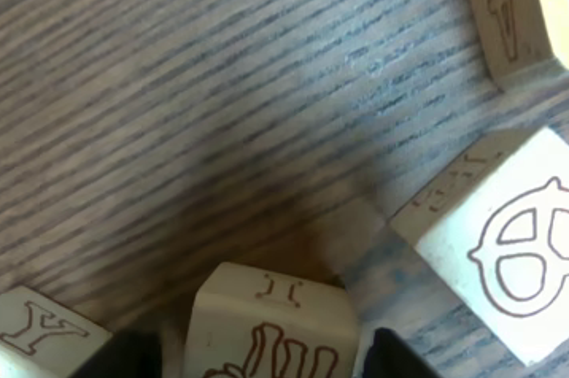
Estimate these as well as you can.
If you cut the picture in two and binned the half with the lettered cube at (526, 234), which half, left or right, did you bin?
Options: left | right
right
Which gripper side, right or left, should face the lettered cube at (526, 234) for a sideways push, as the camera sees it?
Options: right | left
right
